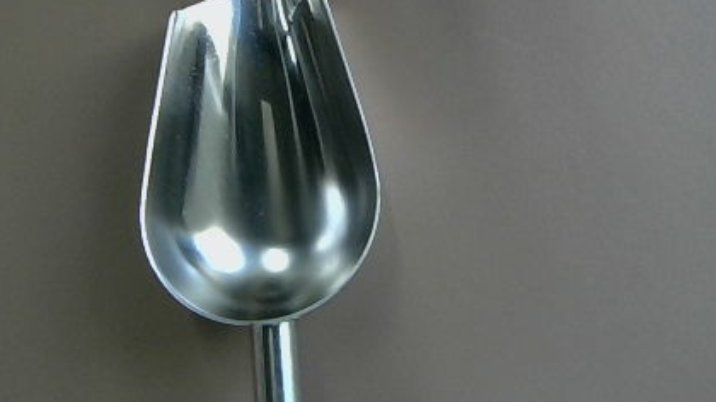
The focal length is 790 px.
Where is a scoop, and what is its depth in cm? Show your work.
Position in the image: (261, 189)
Edge pixels: (143, 239), (356, 268)
Span in pixels = √((356 − 143)² + (268 − 239)²) = 215 px
Physical span ≈ 8.7 cm
Depth = focal length × physical span / span in pixels = 790 × 8.7 / 215 = 32.0 cm
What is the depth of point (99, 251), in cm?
36.0
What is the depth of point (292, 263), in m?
0.328
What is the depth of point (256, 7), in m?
0.351
